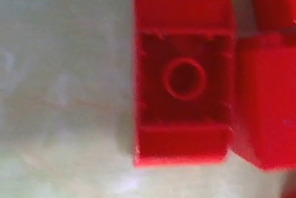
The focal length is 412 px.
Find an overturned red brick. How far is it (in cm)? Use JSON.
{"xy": [183, 75], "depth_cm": 13.4}
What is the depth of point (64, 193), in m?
0.150
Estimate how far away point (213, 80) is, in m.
0.136
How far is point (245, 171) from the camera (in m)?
0.161
